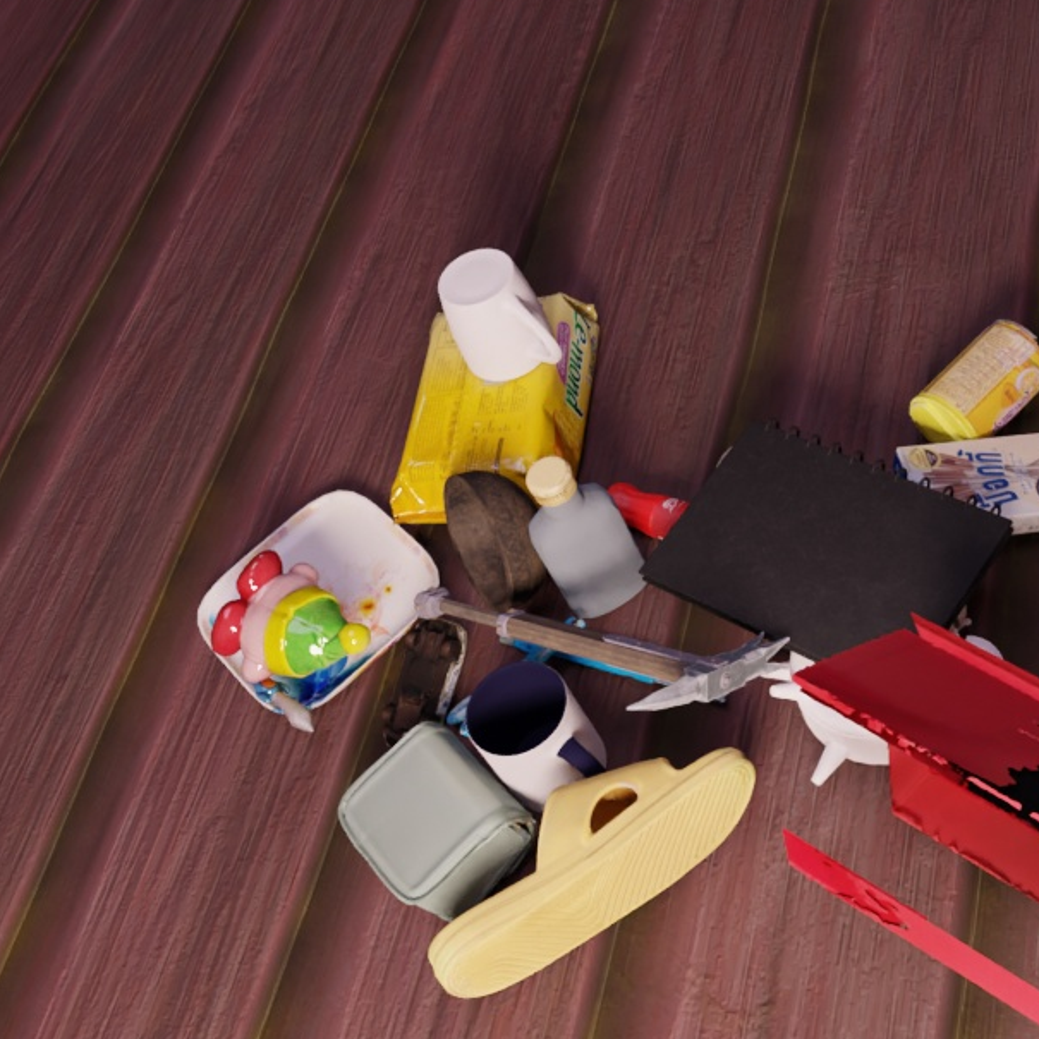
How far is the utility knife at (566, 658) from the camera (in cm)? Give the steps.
Edges: (504, 642), (727, 702)
Real span across the view: about 18.2 cm
Span in pixels = sqrt((727 - 504)^2 + (702 - 642)^2) = 231 px
Focal length: about 1580 px
Distance from the camera = focal length * real span / span in pixels = 1580 * 18.2 / 231 = 124.5 cm
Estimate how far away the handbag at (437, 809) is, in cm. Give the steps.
Edges: (374, 761), (495, 890)
Real span across the view: about 13.1 cm
Span in pixels = sqrt((495 - 374)^2 + (890 - 761)^2) = 177 px
Distance from the camera = focal length * real span / span in pixels = 1580 * 13.1 / 177 = 116.9 cm
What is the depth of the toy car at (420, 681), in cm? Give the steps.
Edges: (425, 621), (395, 742)
Real span across the view: about 10.1 cm
Span in pixels = sqrt((425 - 395)^2 + (742 - 621)^2) = 125 px
Distance from the camera = focal length * real span / span in pixels = 1580 * 10.1 / 125 = 127.7 cm
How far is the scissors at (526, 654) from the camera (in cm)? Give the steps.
Edges: (450, 726), (574, 617)
Real span across the view: about 12.9 cm
Span in pixels = sqrt((574 - 450)^2 + (726 - 617)^2) = 165 px
Distance from the camera = focal length * real span / span in pixels = 1580 * 12.9 / 165 = 123.5 cm
